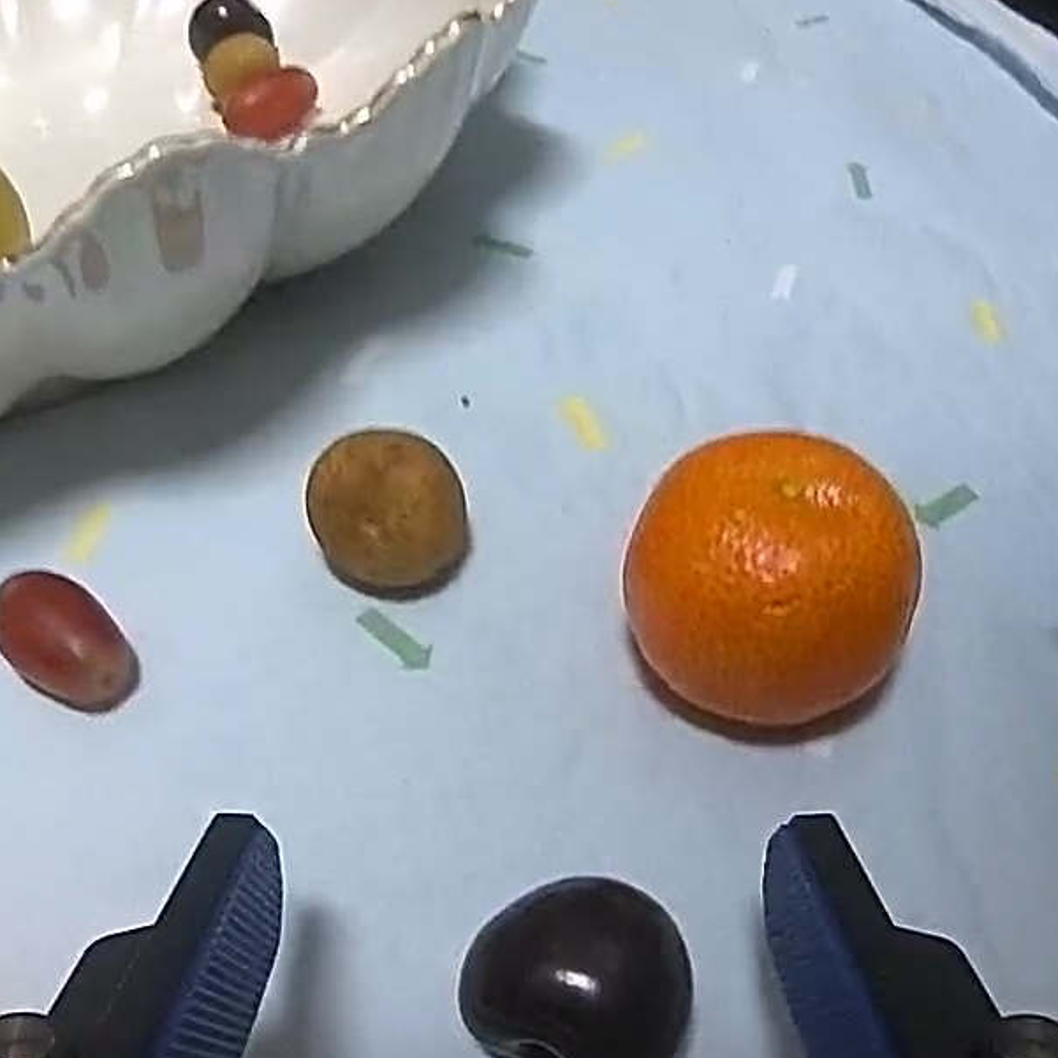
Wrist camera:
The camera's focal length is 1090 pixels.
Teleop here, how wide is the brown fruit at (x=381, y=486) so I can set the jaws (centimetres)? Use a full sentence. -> The brown fruit at (x=381, y=486) is approximately 2.6 centimetres in width.
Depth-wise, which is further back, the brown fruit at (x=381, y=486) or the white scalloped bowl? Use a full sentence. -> Ranking the brown fruit at (x=381, y=486) and the white scalloped bowl by depth, the farther comes out as the white scalloped bowl.
